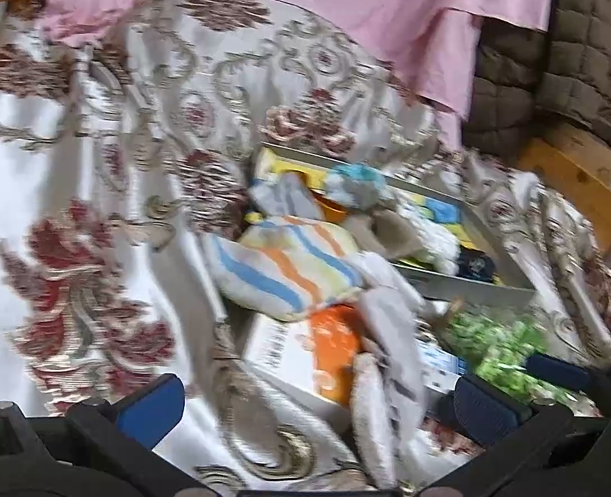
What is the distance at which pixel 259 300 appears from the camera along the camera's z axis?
259mm

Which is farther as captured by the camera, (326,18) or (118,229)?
(326,18)

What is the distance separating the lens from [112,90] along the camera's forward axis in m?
0.431

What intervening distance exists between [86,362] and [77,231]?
8.0cm

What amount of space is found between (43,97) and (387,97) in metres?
0.573

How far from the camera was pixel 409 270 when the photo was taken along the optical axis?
40.3cm

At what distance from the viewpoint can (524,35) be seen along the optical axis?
775 mm

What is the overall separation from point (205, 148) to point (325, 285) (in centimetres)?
30.4

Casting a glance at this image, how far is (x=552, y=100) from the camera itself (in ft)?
2.377

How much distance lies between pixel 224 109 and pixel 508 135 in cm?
64.0

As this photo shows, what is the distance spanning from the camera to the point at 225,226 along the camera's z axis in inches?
15.30

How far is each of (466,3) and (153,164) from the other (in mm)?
783

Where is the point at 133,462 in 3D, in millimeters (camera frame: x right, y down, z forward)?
(-33, 39, 67)

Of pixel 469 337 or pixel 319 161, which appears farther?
pixel 319 161

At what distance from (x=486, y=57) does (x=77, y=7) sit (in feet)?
2.848

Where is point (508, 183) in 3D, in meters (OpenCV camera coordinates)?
(0.379, -0.128, 0.719)

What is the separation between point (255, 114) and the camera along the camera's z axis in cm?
58.8

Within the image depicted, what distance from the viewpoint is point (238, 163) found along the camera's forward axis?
52.5cm

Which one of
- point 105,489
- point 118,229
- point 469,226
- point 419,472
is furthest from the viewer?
point 469,226

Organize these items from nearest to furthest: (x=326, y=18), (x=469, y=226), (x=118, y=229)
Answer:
1. (x=118, y=229)
2. (x=469, y=226)
3. (x=326, y=18)

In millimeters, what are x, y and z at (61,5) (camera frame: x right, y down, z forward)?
(-422, -426, 546)

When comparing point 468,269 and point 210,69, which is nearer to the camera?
point 468,269

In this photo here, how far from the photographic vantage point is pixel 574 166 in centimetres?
72.1
